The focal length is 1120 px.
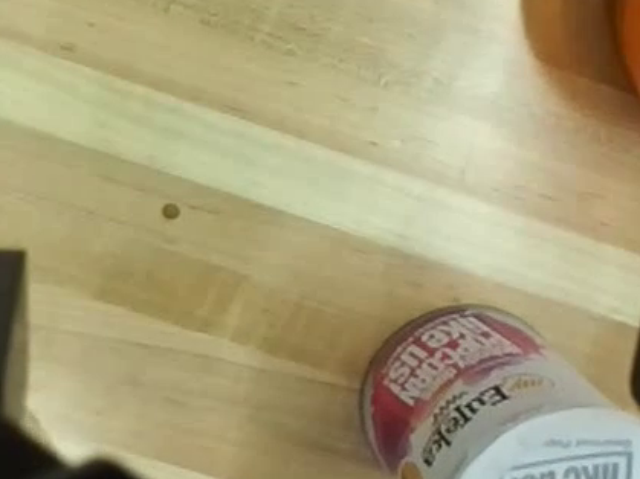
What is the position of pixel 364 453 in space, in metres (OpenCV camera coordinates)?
(0.015, 0.080, 0.433)

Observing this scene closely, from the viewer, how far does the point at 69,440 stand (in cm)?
40.6

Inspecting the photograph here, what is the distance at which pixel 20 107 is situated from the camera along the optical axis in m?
0.369

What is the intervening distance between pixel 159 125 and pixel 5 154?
0.054 m

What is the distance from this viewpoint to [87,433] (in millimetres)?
407

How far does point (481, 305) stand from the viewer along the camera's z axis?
42.5 centimetres

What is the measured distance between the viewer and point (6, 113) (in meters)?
0.368

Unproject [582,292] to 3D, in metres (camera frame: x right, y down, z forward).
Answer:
(0.094, 0.019, 0.432)

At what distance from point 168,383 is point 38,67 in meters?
0.124

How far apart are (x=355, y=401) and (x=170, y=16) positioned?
158 millimetres

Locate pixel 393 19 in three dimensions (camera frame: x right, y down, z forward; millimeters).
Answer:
(24, -75, 387)

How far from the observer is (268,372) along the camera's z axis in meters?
0.415

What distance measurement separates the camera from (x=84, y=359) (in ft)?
1.307

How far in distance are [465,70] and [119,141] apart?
12.2cm

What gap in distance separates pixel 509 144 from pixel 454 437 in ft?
0.367

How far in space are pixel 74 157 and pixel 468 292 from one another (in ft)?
0.495

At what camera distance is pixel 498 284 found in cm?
42.4

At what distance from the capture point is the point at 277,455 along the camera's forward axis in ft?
1.395
